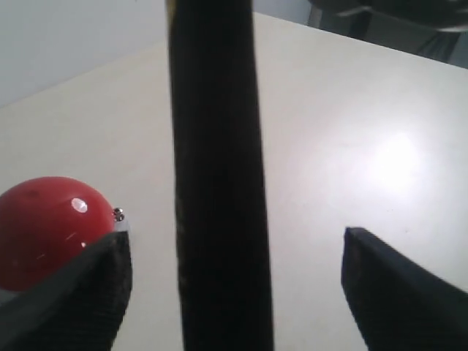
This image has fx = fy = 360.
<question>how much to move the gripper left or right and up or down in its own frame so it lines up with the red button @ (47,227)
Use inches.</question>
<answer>Move the gripper 4.6 inches left and 1.8 inches down.</answer>
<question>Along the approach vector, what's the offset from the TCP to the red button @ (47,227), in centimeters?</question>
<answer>I'd say 9.5 centimeters.</answer>
